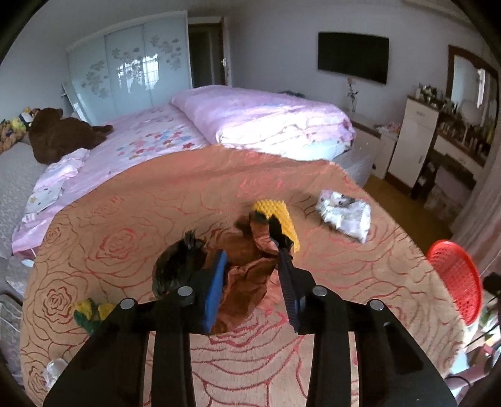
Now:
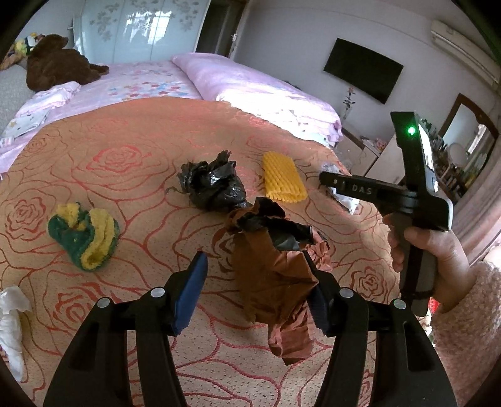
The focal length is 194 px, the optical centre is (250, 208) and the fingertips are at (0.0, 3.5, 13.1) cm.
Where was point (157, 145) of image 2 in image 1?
[150, 222]
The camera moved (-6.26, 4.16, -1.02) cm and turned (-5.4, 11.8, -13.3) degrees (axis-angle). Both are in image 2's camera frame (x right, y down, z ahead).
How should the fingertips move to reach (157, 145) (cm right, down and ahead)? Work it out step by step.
Match in image 1: (150, 222)
Lens distortion: noticeable, but triangulation still works here
With the camera's turn undone = (150, 222) rotated by (5.4, -11.8, 13.3) degrees = (94, 173)
Shift in x = 94 − 157 = -63 px
Pixels from centre = 94 − 250 = -156 px
Depth = (focal length × move right − pixels from centre × move ahead) / shift = (194 × (-6.26) − (-156) × (-1.02)) / (-63) = (-1214.44 − 159.12) / (-63) = -1373.56 / (-63) = 21.8 cm
Right of the camera ≈ -12.0 cm
Down from the camera ≈ -8.1 cm
Offset = (right, down, depth) − fingertips = (-12.0, -8.1, 21.8) − (0.0, 3.5, 13.1) = (-12.0, -11.6, 8.7) cm
Between the fingers? no
